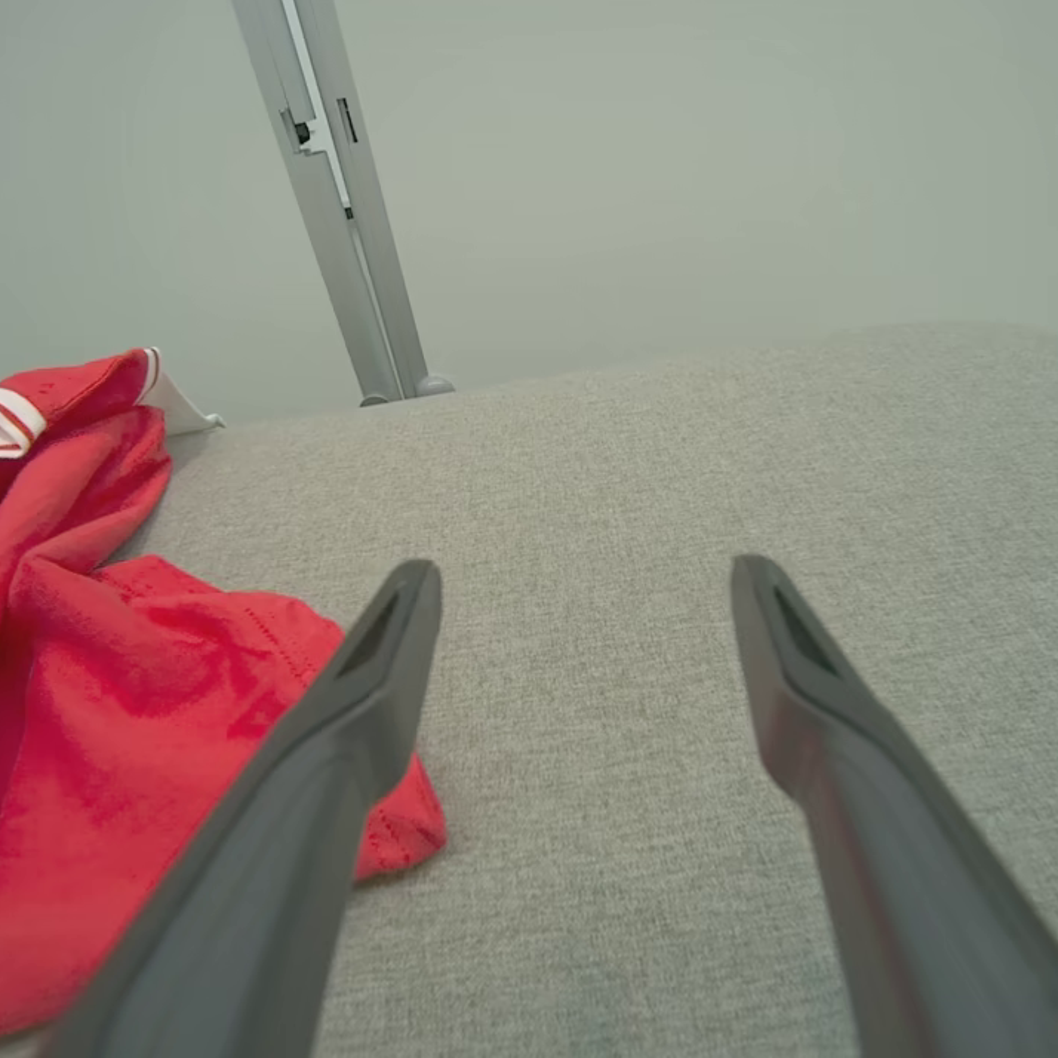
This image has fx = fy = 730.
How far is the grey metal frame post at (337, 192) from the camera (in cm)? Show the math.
Actual size ≈ 7.3 cm
Edge pixels: (299, 204), (376, 180)
Apparent size = sqrt((376 - 299)^2 + (204 - 180)^2) = 81 px
Distance from the camera = focal length * actual size / apparent size = 730 * 7.3 / 81 = 65.8 cm
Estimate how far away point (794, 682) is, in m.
0.08
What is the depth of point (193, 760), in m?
0.21
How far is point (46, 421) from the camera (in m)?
0.32
